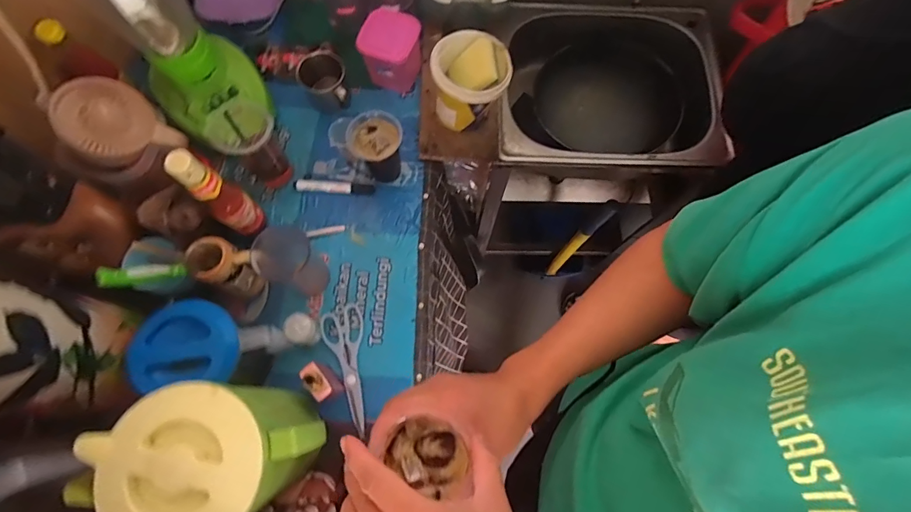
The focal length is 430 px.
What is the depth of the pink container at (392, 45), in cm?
80.9
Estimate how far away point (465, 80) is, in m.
0.69
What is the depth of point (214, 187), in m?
0.62
